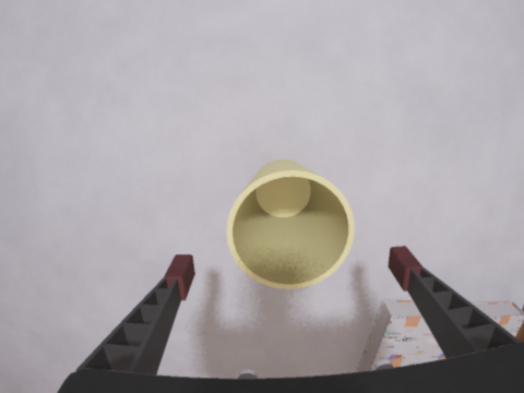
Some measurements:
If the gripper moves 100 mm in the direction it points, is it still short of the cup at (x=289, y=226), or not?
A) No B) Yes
A
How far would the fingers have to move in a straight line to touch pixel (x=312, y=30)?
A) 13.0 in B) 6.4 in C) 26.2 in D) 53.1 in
B
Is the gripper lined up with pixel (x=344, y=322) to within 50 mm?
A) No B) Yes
A
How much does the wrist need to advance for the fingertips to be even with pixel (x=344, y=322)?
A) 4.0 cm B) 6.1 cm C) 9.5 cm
C
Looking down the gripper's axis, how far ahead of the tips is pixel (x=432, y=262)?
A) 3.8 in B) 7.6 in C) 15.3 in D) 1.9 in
A
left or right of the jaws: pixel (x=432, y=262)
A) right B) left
A
